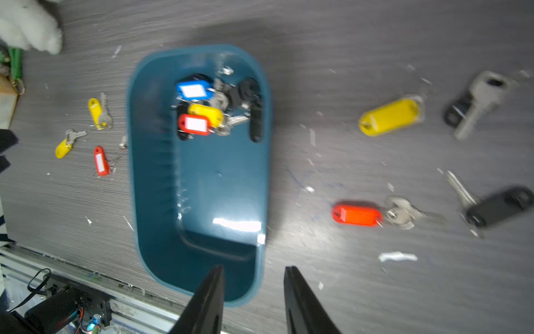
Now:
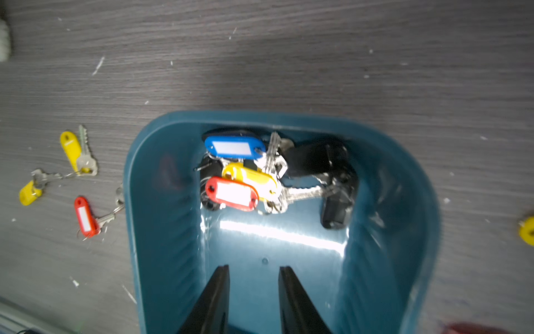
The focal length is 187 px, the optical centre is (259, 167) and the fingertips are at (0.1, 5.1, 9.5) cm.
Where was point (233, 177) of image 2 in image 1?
[195, 112]
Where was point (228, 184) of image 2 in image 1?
[193, 117]
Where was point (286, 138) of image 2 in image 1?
[227, 84]
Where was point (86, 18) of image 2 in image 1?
[111, 22]
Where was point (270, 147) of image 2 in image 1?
[214, 85]
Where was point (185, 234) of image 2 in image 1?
[166, 157]
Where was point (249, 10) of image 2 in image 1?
[204, 10]
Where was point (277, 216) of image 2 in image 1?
[224, 138]
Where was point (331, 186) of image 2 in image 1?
[253, 110]
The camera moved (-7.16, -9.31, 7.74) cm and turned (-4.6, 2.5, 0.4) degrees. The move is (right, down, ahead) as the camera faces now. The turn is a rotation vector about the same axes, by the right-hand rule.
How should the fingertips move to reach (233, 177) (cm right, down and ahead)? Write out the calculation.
In image 1: (195, 112)
Lens distortion: small, but non-square pixels can throw off triangulation
Depth by eye: about 14.5 cm
Right of the camera = (x - centre x) * depth / focal length = (233 - 259) * 14.5 / 187 = -2.0 cm
Down from the camera = (y - centre y) * depth / focal length = (177 - 167) * 14.5 / 187 = 0.8 cm
Offset = (right, down, depth) - fingertips = (-2.0, 0.8, 14.5) - (0.1, 5.1, 9.5) = (-2.1, -4.3, 5.0) cm
Between the fingers? no
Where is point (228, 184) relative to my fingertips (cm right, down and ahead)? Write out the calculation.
In image 1: (193, 117)
Lens distortion: small, but non-square pixels can throw off triangulation
Depth by eye: about 14.5 cm
Right of the camera = (x - centre x) * depth / focal length = (228 - 259) * 14.5 / 187 = -2.4 cm
Down from the camera = (y - centre y) * depth / focal length = (184 - 167) * 14.5 / 187 = 1.3 cm
Offset = (right, down, depth) - fingertips = (-2.4, 1.3, 14.5) - (0.1, 5.1, 9.5) = (-2.5, -3.8, 5.0) cm
Between the fingers? no
